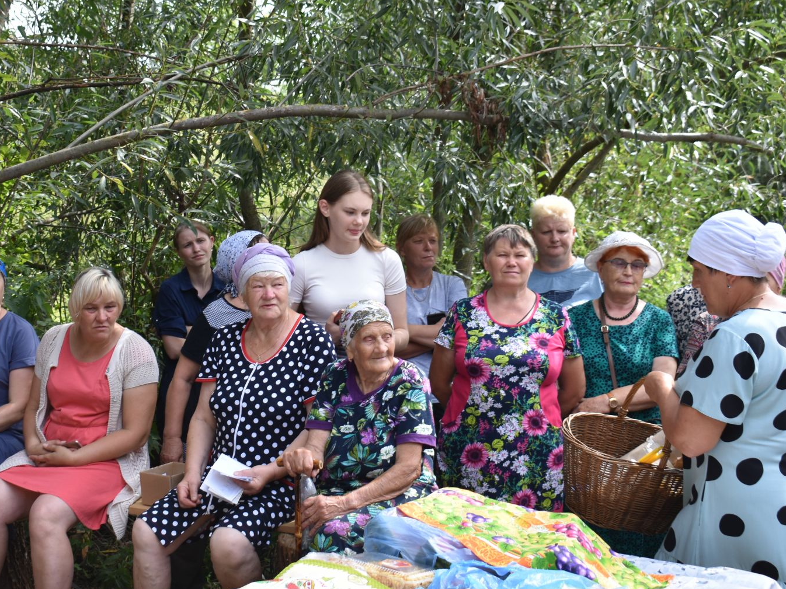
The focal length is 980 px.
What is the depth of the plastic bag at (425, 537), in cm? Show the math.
Endpoints: (365, 530), (477, 558)
Actual span ≈ 34.8 cm
Span in the image = sqrt((477 - 365)^2 + (558 - 530)^2) = 115 px
Distance from the camera = focal length * actual span / span in the image = 980 * 34.8 / 115 = 296.6 cm
